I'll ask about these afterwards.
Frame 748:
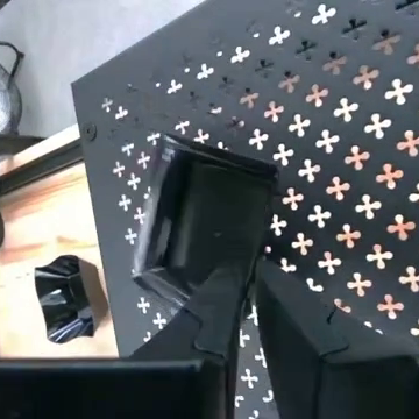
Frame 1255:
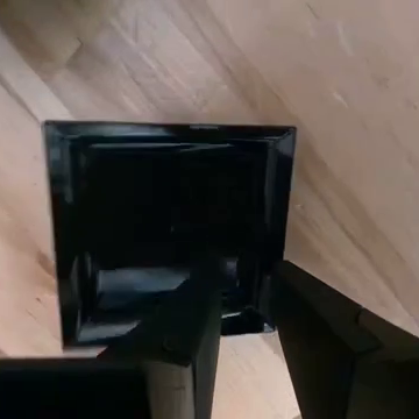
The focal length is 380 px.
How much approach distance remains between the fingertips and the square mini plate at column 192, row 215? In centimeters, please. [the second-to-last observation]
2.5 cm
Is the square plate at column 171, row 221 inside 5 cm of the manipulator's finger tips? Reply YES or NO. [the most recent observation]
YES
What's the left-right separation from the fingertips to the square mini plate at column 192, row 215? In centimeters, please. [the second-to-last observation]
left: 1.9 cm
